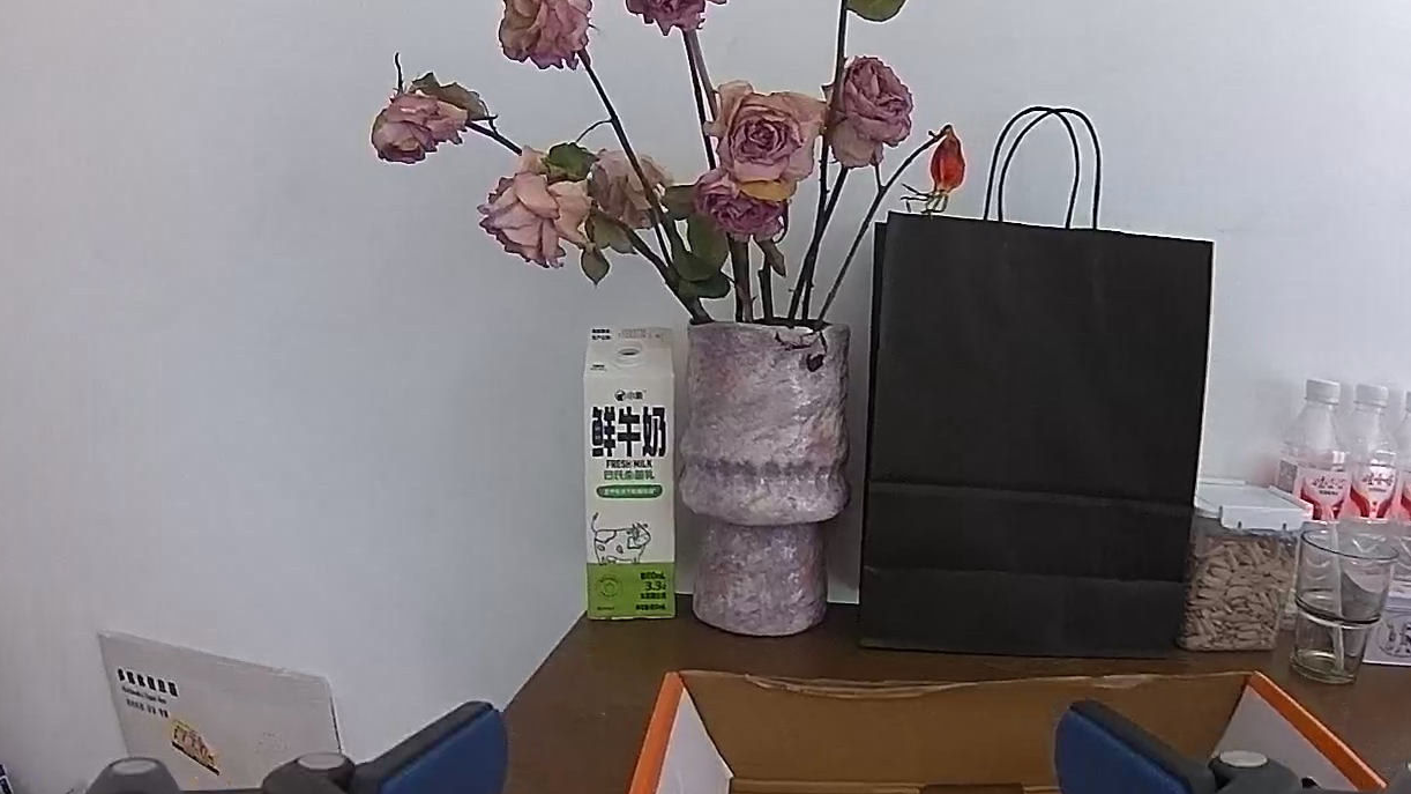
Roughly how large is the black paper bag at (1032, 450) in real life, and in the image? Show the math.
Actual size: about 32.7 cm
Endpoints: (1020, 656), (1046, 227)
Size in the image = sqrt((1046 - 1020)^2 + (656 - 227)^2) = 430 px
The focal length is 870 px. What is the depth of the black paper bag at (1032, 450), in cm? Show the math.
Depth = focal length * actual size / size in the image = 870 * 32.7 / 430 = 66.2 cm
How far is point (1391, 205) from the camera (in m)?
0.637
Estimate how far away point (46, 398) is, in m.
0.829
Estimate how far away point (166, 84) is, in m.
0.723
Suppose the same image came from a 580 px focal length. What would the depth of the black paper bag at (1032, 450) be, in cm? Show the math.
Depth = focal length * actual size / size in the image = 580 * 32.7 / 430 = 44.1 cm
